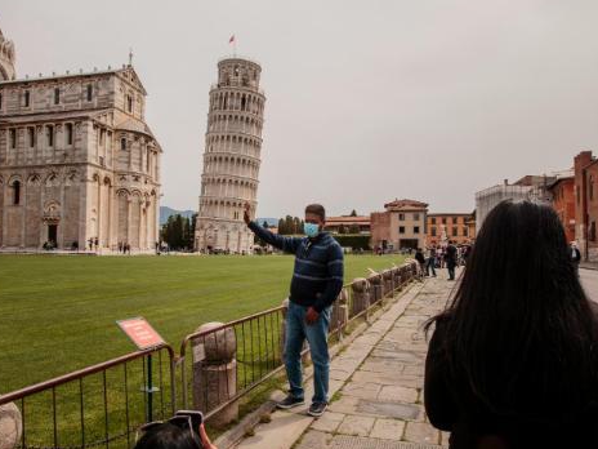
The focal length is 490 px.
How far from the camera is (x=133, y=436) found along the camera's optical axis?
4193mm

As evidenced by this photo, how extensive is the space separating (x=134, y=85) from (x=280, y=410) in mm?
56886

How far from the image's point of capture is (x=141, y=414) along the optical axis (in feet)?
15.7

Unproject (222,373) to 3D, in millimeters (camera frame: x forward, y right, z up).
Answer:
(4543, -720, -1396)

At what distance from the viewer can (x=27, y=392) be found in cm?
260

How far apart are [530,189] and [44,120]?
5756 cm

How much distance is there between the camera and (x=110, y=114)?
51247 millimetres

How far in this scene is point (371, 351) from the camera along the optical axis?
8087 millimetres

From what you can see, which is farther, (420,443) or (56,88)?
(56,88)

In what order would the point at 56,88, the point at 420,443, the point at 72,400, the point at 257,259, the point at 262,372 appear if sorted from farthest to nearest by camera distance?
the point at 56,88 > the point at 257,259 > the point at 262,372 > the point at 72,400 > the point at 420,443

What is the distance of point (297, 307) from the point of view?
5058 millimetres

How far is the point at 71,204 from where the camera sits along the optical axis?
47.7 metres

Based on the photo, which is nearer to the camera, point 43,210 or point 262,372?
point 262,372

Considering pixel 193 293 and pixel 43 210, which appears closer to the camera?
pixel 193 293

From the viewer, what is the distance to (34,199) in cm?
4871

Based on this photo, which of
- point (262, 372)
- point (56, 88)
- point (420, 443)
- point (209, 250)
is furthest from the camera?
point (209, 250)

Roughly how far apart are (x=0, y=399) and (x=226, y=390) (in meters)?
2.42

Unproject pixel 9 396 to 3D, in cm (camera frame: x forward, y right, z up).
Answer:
(242, -146, -87)

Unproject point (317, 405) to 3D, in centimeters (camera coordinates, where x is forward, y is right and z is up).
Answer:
(499, 19, -186)

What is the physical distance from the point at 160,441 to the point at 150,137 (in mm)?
55757

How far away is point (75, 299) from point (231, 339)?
8747mm

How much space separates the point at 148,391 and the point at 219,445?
92 cm

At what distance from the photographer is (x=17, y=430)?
2461mm
